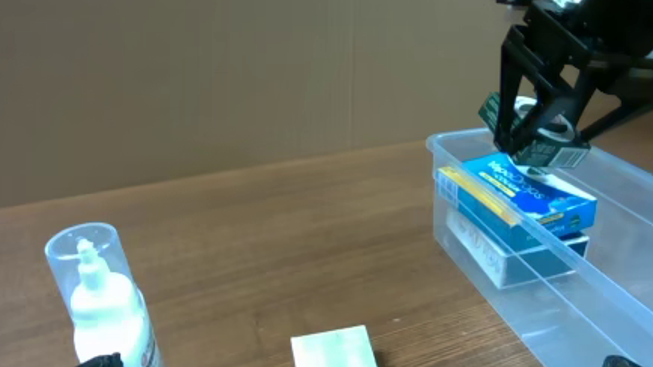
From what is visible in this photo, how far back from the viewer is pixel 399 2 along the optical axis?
1.975 feet

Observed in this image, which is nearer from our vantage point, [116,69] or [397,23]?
[116,69]

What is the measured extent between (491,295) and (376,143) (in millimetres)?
347

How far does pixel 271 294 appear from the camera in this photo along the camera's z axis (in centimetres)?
40.1

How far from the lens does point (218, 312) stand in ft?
1.255

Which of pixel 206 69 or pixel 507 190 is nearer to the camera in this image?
pixel 507 190

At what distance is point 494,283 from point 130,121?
1.394ft

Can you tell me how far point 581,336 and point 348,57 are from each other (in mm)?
440

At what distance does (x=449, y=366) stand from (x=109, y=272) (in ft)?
0.721

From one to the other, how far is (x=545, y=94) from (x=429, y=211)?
0.724 feet

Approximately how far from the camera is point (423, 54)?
64.4 cm

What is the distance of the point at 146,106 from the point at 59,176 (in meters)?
0.125

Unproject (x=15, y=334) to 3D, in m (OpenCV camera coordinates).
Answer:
(-0.229, 0.112, 0.372)

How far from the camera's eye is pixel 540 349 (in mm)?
312

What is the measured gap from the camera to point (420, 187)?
1.855 feet

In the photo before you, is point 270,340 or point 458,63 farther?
point 458,63

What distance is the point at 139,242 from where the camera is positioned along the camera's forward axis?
481 millimetres

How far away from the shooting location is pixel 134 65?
1.772 feet

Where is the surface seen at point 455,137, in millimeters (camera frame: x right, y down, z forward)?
(116, -41, 436)

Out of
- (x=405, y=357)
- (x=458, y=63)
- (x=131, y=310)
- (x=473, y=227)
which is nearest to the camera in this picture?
(x=131, y=310)

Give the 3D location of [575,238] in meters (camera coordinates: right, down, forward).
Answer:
(0.200, 0.044, 0.375)

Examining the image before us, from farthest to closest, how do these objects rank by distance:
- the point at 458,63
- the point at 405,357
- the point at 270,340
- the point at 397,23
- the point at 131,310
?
the point at 458,63 → the point at 397,23 → the point at 270,340 → the point at 405,357 → the point at 131,310

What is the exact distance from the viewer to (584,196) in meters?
0.361
